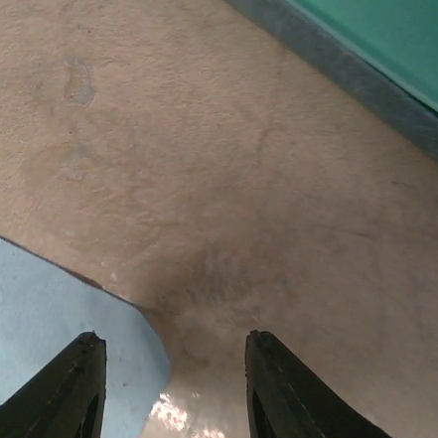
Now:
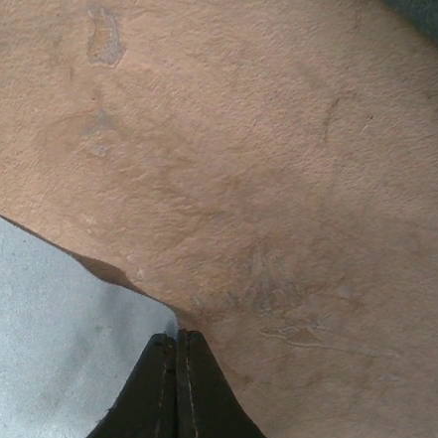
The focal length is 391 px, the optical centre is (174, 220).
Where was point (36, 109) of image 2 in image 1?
[22, 142]
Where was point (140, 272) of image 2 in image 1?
[113, 276]
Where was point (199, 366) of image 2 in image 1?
on the gripper
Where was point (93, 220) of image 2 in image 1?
[72, 233]
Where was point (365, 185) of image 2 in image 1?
[292, 198]
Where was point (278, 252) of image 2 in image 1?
[226, 255]
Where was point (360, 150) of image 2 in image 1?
[287, 170]
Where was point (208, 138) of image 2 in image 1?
[165, 163]
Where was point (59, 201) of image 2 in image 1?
[42, 218]
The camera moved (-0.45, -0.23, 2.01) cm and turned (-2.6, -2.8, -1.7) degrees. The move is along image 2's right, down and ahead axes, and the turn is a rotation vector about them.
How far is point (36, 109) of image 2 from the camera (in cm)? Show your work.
Match in image 1: (22, 142)
Lens distortion: small
Corrected for the turn = (22, 142) rotated by (2.6, 2.8, 1.7) degrees = (45, 121)
Shift in y = 121 - 109 = 12 px
Pixels from centre = 121 - 220 = -99 px
Depth = (focal length · move down - pixels from centre · move ahead) / shift = (391 · (-0.23) - (-99) · 2.01) / 12 = (-89.93 - (-198.99)) / 12 = 109.06 / 12 = 9.1 cm
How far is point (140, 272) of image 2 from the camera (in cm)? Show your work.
Match in image 1: (113, 276)
Lens distortion: small
Corrected for the turn = (113, 276) rotated by (2.6, 2.8, 1.7) degrees = (131, 256)
Shift in y = 256 - 272 = -16 px
Pixels from centre = 256 - 220 = 36 px
Depth = (focal length · move down - pixels from centre · move ahead) / shift = (391 · (-0.23) - 36 · 2.01) / (-16) = (-89.93 - 72.36) / (-16) = -162.29 / (-16) = 10.1 cm
